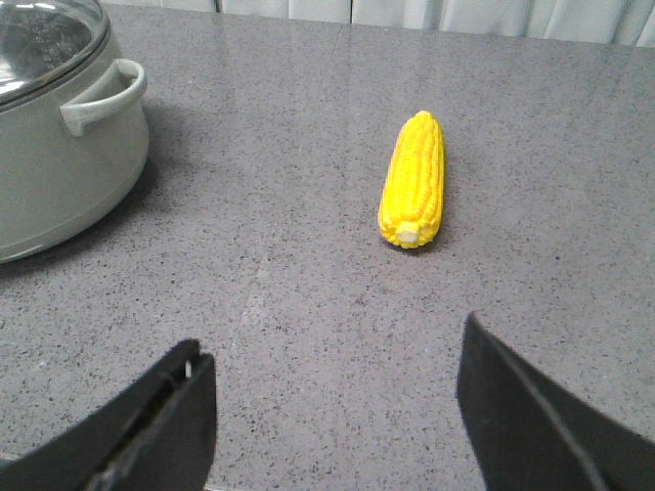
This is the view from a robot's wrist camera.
[request] Suppose the corn were carried across to the other side of the gripper. Would the gripper then be to the left of it, as the camera sees it?
[reply] No
[request] Which direction, left or right, would you tug the pot at pixel (74,127) to get it farther from the middle of the image?
[reply] Left
